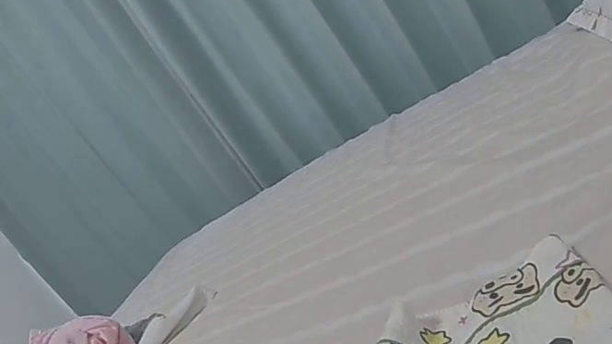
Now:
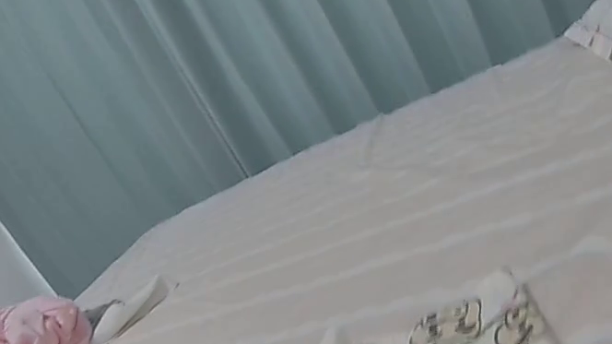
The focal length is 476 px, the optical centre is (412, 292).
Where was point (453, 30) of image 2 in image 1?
[453, 28]
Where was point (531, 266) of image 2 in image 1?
[575, 231]
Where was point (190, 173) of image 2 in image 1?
[206, 191]
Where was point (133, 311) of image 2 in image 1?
[174, 322]
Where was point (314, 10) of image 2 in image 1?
[317, 20]
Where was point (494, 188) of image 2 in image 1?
[525, 168]
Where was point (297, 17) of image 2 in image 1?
[300, 28]
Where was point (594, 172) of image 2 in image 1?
out of view
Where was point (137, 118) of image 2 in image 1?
[150, 141]
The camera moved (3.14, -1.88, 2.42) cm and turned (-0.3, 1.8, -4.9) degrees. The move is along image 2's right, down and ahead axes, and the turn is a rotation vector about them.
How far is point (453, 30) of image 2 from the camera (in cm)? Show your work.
Same point in image 1: (453, 28)
Lens distortion: too large to triangulate
Depth by eye ~ 127.7 cm
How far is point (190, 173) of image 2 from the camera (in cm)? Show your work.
Same point in image 1: (206, 191)
Lens distortion: too large to triangulate
Depth by eye ~ 170.2 cm
